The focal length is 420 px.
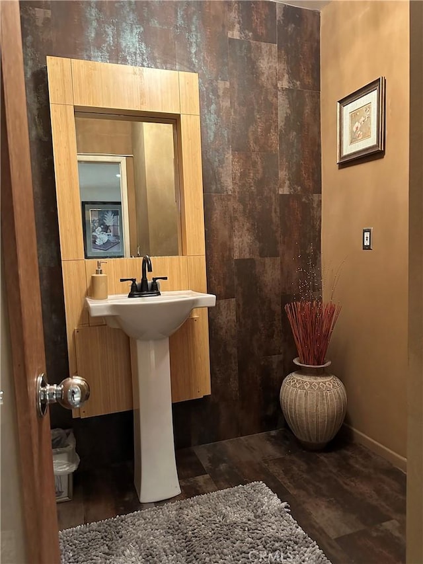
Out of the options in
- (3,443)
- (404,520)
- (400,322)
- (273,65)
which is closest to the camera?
(3,443)

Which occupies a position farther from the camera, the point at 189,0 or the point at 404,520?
the point at 189,0

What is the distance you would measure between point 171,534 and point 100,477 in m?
0.63

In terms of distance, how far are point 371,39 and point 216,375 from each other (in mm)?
2029

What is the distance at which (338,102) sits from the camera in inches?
96.8

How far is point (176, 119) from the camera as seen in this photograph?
2.27 metres

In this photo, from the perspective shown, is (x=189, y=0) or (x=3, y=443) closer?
(x=3, y=443)

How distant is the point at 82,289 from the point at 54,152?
678mm

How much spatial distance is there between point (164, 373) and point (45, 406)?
4.19 ft

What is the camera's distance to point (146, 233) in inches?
88.4

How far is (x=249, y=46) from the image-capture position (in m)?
2.42

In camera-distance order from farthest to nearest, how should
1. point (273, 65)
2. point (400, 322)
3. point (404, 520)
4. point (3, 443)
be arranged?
1. point (273, 65)
2. point (400, 322)
3. point (404, 520)
4. point (3, 443)

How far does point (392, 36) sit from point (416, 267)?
183 centimetres

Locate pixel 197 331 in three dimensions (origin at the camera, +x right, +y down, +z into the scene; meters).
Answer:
(-0.08, 0.28, 2.34)

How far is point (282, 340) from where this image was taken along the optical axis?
8.71ft

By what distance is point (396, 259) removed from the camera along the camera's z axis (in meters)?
2.09

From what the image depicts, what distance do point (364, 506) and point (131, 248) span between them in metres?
1.65

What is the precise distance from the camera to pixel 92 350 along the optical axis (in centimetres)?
213

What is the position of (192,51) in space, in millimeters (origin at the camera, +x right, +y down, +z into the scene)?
(-104, -1271, 2299)

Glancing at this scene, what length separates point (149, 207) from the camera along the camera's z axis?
2.26 metres

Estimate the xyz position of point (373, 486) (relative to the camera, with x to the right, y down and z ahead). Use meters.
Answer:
(0.78, 0.98, 2.00)

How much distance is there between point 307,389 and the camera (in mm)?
2262

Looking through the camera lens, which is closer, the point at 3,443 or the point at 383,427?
the point at 3,443
